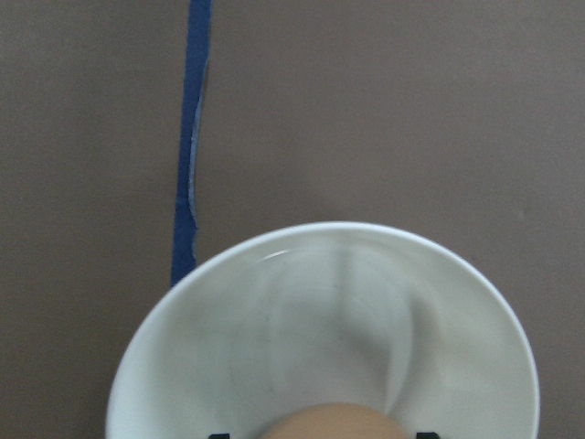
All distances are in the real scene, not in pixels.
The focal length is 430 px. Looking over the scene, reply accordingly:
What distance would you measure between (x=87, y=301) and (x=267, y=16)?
0.14 meters

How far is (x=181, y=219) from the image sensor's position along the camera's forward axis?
175 millimetres

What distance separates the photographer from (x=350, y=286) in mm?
172

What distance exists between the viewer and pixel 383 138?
0.590 feet

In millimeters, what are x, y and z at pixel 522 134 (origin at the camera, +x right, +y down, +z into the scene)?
(98, -37, 182)

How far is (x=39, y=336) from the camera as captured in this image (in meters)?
0.17

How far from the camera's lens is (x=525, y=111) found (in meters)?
0.18

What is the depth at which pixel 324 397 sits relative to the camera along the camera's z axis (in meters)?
0.17

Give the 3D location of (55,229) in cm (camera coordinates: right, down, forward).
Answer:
(-9.7, 0.3, 17.4)

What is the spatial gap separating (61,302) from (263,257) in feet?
0.28

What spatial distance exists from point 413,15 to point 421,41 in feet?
0.04

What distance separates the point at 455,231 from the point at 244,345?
0.326ft

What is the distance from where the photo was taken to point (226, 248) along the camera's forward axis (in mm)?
175

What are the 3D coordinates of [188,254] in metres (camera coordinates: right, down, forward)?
(-0.043, 0.013, 0.174)

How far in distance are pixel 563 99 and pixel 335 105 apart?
9.9cm

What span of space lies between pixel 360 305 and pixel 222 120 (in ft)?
0.31

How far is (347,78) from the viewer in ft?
0.59

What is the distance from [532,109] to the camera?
183 millimetres
